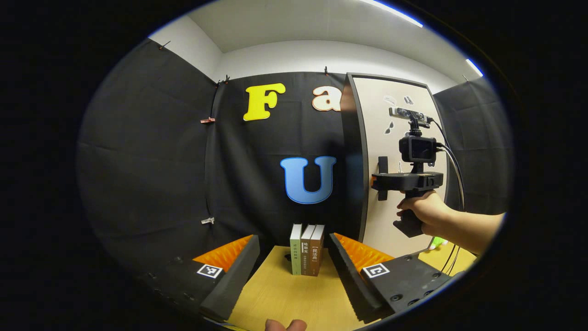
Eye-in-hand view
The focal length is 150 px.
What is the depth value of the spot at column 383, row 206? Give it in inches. about 15.0 inches
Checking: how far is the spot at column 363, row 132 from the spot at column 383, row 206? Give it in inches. about 10.5 inches
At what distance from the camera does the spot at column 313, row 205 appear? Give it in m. about 0.824 meters
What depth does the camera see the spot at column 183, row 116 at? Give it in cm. about 56.1 centimeters
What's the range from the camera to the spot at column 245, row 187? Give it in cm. about 79.9 centimeters
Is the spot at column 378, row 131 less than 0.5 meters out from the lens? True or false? true
